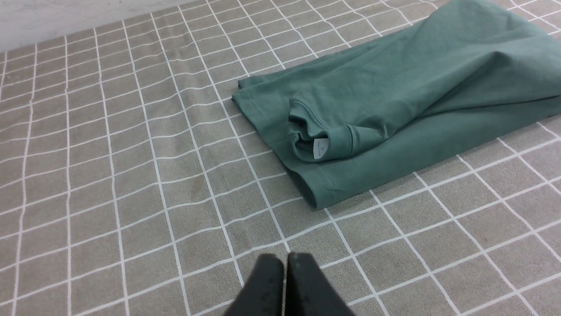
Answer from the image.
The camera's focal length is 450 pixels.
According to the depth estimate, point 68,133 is 0.56 m from the camera.
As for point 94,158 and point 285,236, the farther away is point 94,158.
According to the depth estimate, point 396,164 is 0.42 m from the camera.
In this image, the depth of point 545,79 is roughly 0.45 m.
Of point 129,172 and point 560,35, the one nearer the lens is point 129,172.
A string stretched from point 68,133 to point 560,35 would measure 0.62 m.
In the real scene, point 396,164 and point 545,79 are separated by 0.17 m, point to point.
